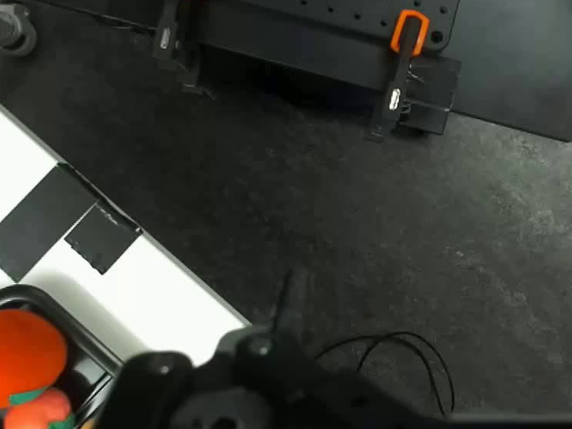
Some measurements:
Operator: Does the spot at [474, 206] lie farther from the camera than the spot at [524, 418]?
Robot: Yes.
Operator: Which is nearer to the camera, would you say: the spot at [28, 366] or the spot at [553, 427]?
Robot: spot at [553, 427]
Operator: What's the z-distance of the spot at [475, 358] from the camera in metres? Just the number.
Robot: 1.31
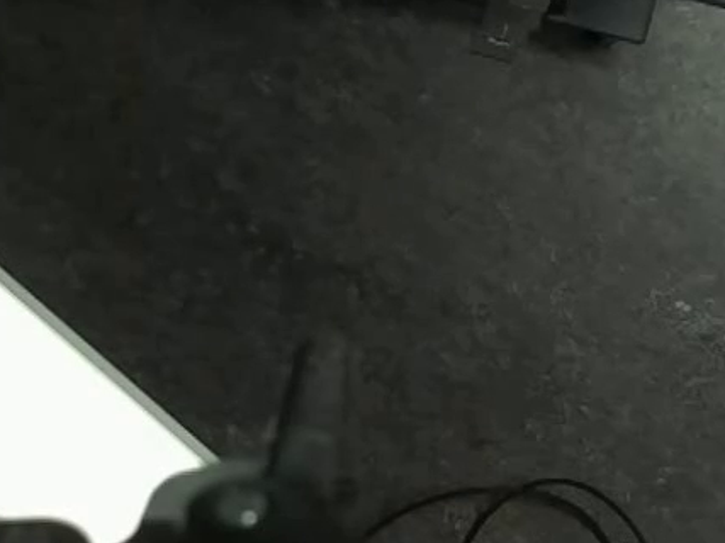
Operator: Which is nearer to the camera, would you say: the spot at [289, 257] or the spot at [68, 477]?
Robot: spot at [68, 477]
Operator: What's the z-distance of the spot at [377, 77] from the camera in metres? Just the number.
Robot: 1.33
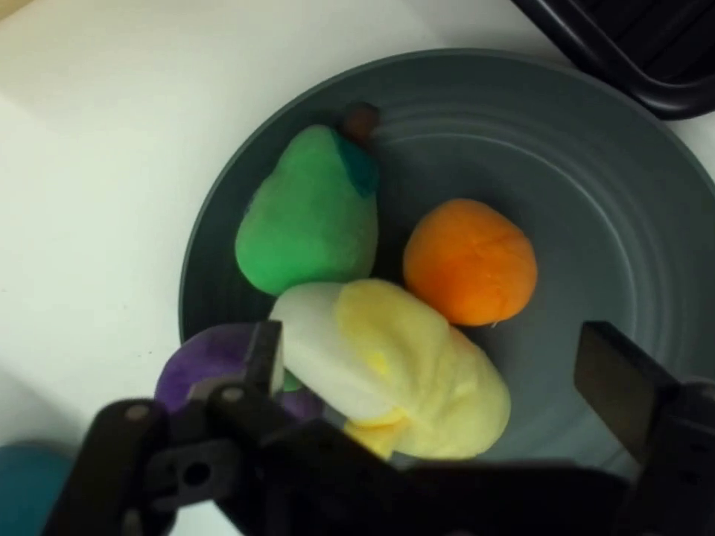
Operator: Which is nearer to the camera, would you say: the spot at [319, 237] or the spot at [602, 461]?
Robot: spot at [319, 237]
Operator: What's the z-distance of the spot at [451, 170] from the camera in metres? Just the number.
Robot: 0.25
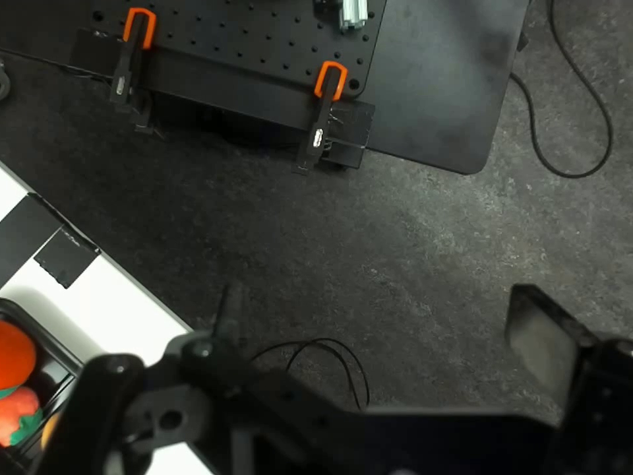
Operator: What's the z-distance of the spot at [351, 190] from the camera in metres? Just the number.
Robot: 1.35
